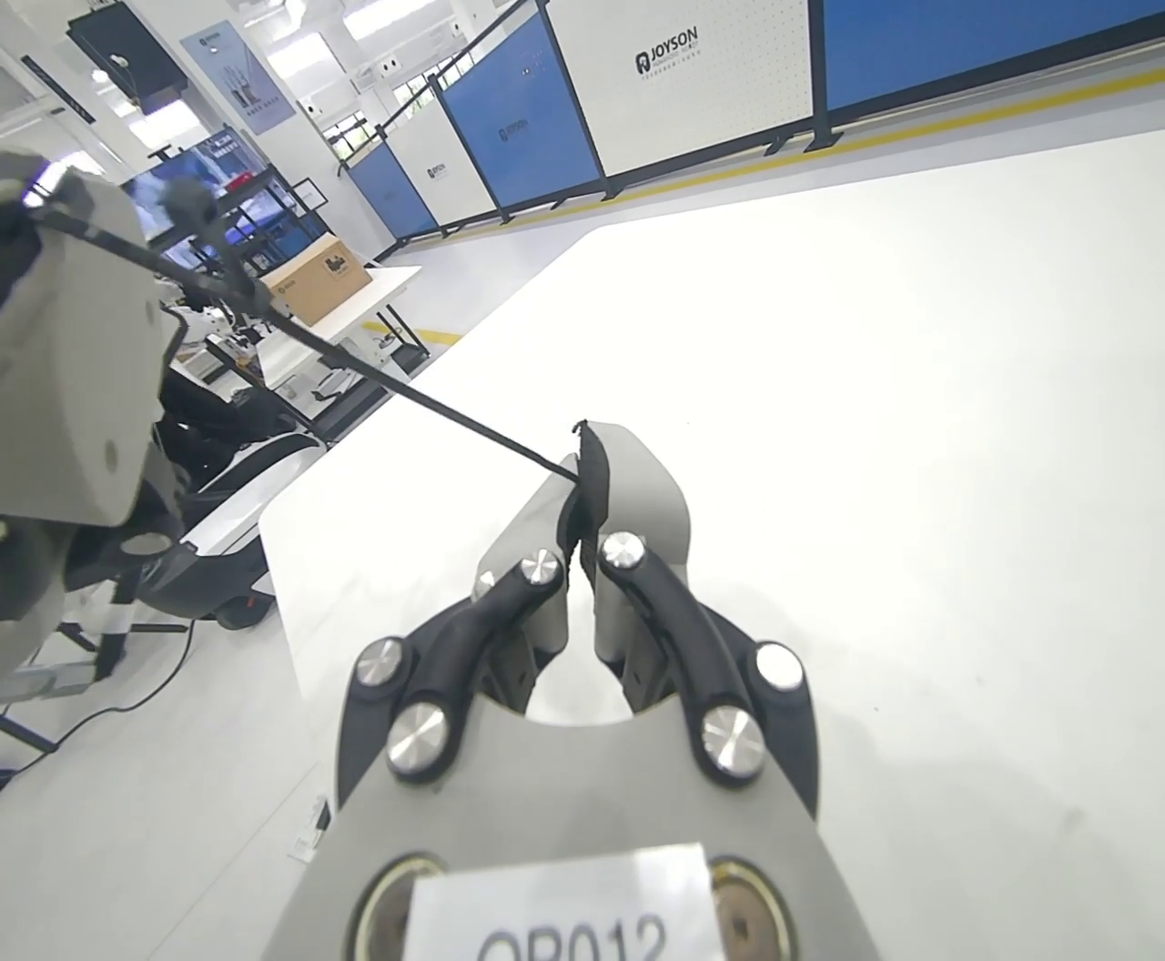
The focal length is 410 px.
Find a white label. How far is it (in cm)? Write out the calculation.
Position in the image: (641, 905)
Opposite edges: (411, 902), (713, 902)
Span in the image = 713 - 411 = 302 px
Real span ≈ 3.2 cm
Depth = focal length × real span / span in the image = 410 × 3.2 / 302 = 4.3 cm
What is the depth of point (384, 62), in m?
4.171
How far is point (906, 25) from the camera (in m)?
1.514
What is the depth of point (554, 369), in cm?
37.9
